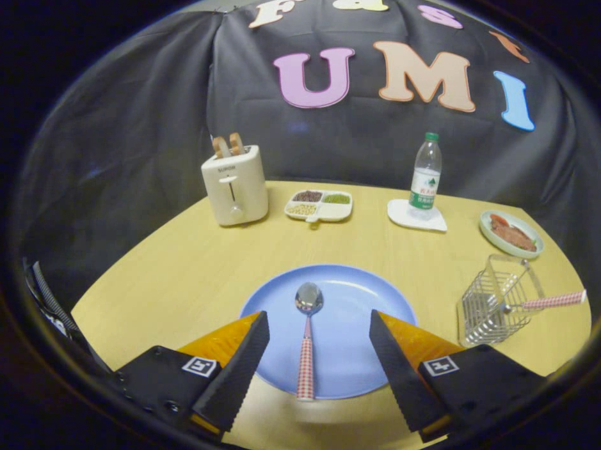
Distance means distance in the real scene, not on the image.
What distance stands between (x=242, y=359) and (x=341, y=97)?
0.77m

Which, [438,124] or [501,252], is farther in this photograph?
[438,124]

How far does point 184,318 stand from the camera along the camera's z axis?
24.3cm

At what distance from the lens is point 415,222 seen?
42.6 centimetres

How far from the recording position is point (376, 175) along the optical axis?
2.283 feet

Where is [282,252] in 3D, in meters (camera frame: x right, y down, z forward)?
(-0.034, 0.057, 0.383)

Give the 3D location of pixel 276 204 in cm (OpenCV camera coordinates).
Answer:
(-6.6, -6.4, 57.7)

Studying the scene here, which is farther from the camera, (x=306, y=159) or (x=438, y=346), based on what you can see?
(x=306, y=159)

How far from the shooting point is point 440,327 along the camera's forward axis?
194mm

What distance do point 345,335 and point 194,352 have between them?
186 millimetres

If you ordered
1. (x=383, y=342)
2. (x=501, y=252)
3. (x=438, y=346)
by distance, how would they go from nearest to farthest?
1. (x=438, y=346)
2. (x=383, y=342)
3. (x=501, y=252)

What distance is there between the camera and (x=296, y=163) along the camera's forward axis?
0.78m

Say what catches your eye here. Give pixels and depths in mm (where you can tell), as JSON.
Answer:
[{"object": "blue plate", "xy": [353, 302], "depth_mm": 254}, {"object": "spoon", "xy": [307, 327], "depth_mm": 217}, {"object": "wire cutlery holder", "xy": [491, 304]}, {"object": "fork", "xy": [544, 303]}, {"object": "round wooden table", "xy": [180, 277], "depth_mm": 329}, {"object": "water bottle", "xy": [425, 177]}]

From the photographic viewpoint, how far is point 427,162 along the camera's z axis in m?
0.38

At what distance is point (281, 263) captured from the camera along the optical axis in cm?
35.5

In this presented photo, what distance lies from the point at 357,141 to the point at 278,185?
1.078 feet

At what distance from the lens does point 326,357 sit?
0.18 m

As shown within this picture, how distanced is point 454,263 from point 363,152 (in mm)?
527
